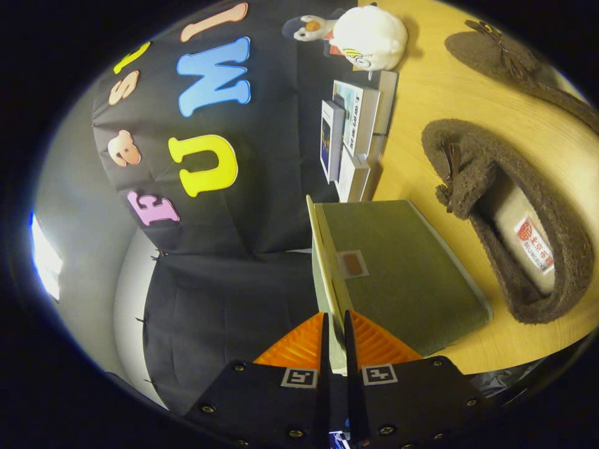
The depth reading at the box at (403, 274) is 7.4 inches.
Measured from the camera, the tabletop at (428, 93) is 7.9 inches away.
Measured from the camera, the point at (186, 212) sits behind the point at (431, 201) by 28.7 inches.
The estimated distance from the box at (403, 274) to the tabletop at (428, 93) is 12.0 inches.
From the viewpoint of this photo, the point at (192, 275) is 41.1 inches away.
